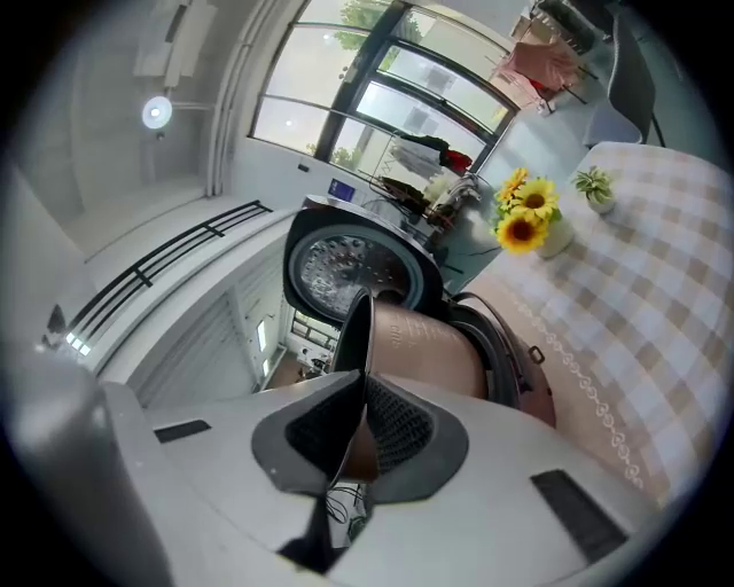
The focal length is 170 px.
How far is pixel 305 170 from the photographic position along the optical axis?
2.640 metres

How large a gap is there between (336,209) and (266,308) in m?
4.378

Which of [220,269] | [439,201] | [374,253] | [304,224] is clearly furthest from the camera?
[439,201]

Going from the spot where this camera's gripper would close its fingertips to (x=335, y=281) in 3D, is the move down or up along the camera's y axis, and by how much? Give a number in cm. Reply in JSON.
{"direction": "up", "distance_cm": 6.9}

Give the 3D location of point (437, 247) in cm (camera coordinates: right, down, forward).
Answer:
(114.9, -70.0, 264.9)

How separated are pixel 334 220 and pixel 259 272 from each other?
3.233 metres

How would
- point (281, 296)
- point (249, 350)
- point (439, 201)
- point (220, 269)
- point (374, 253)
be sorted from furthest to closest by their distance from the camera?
point (281, 296) > point (249, 350) > point (439, 201) > point (220, 269) > point (374, 253)

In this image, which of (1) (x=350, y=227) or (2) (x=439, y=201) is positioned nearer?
(1) (x=350, y=227)

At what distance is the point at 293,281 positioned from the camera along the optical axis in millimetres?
301

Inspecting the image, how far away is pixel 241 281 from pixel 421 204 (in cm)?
297.4

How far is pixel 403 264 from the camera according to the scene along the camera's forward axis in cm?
24.9

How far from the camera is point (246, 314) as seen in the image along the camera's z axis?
2903mm

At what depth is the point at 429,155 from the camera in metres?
1.945

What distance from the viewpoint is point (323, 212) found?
0.648ft

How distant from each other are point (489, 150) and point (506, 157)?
647 mm

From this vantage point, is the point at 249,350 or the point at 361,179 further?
the point at 249,350

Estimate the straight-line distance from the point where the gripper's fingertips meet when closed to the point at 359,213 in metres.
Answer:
0.175

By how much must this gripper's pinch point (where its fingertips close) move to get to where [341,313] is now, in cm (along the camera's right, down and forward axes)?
(-4.6, -0.4, 25.2)

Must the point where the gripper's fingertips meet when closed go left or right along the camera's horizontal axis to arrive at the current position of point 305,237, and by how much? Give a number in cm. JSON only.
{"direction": "left", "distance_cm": 7.8}

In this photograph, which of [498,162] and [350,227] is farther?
[498,162]

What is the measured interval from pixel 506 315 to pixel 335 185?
320.5 cm

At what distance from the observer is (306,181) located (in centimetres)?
279.2

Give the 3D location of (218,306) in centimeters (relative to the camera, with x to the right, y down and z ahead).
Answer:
(-210.2, 23.4, 202.3)

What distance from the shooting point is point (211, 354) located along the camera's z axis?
215.5 centimetres

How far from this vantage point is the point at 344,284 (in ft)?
1.008

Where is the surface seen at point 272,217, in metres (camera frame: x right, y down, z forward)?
(-1.535, -1.194, 2.511)

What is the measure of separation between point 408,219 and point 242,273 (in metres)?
2.651
